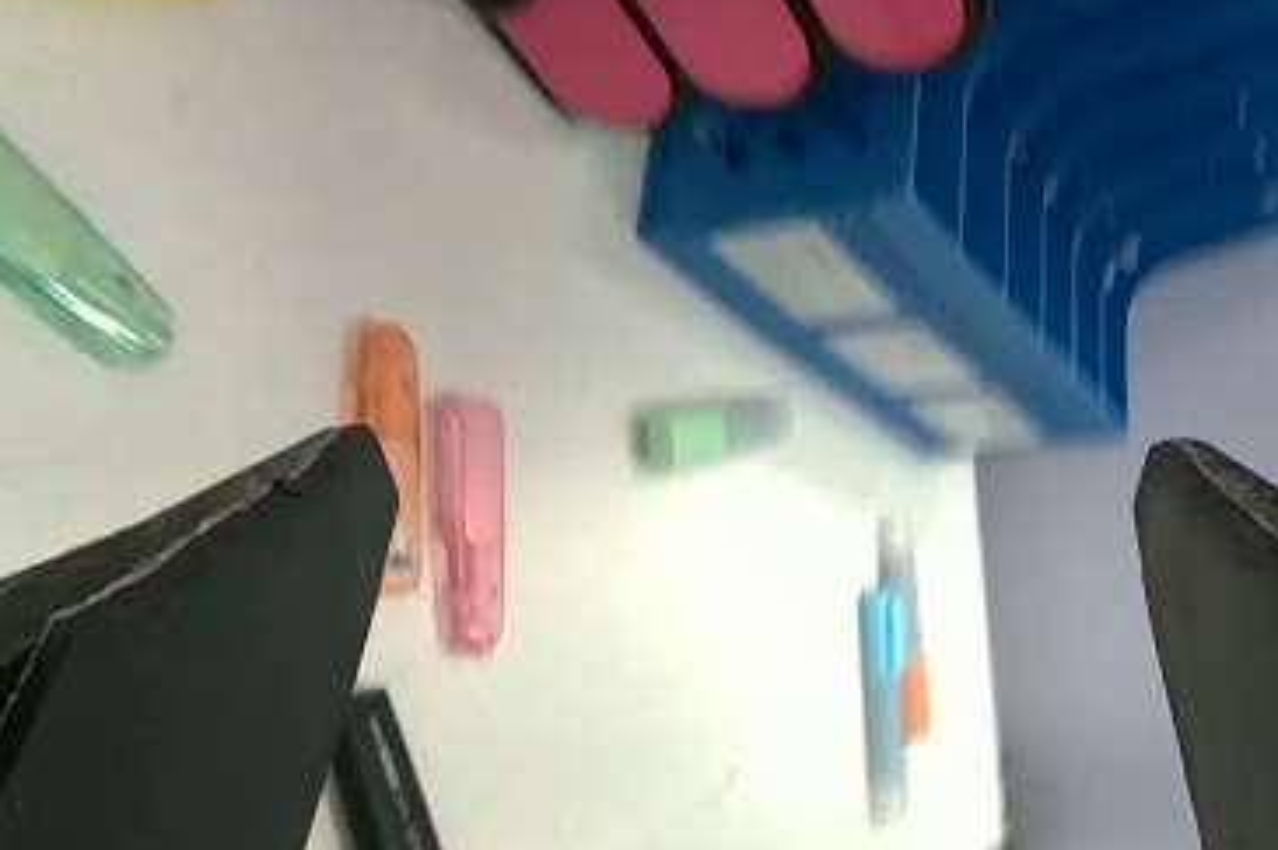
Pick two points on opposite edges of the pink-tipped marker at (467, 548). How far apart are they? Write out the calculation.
Physical size ~ 8.4 cm
Endpoints: (467, 397), (467, 652)
Apparent size = 652 - 397 = 255 px
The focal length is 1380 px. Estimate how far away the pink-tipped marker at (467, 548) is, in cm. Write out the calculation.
Depth = focal length * physical size / apparent size = 1380 * 8.4 / 255 = 45.5 cm
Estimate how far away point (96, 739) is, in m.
0.090
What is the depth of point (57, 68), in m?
0.355
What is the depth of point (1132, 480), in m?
0.936
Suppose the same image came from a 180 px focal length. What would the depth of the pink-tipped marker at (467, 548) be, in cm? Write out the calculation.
Depth = focal length * physical size / apparent size = 180 * 8.4 / 255 = 5.9 cm
